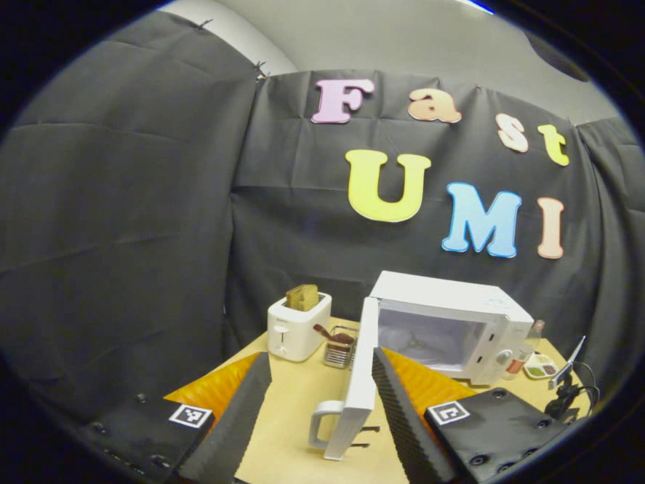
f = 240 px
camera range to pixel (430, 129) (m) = 0.834
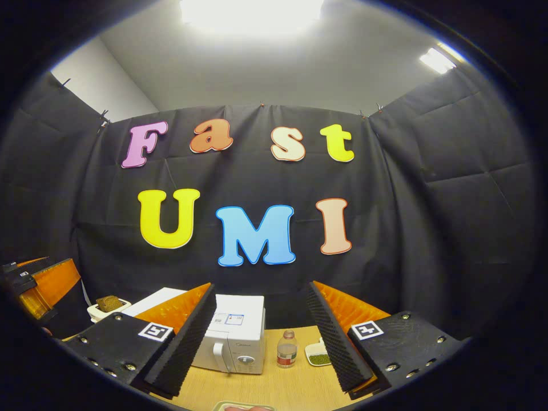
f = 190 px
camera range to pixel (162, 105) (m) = 1.865
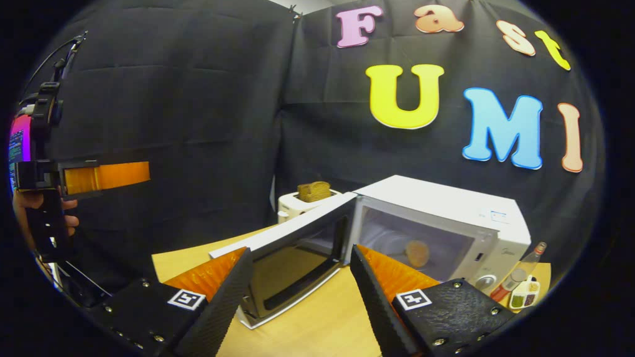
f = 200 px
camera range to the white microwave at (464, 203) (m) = 0.366
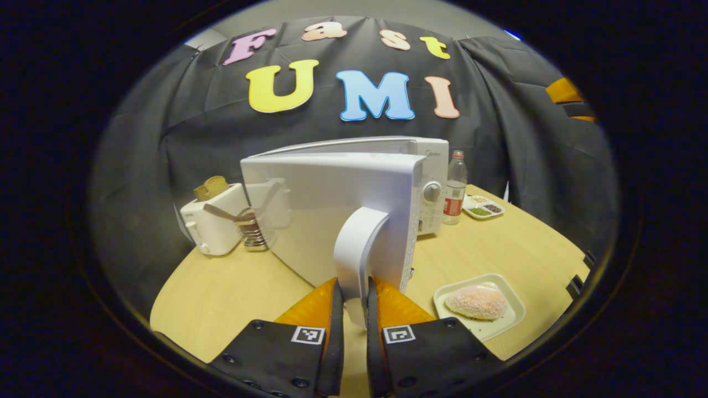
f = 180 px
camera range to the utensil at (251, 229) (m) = 0.397
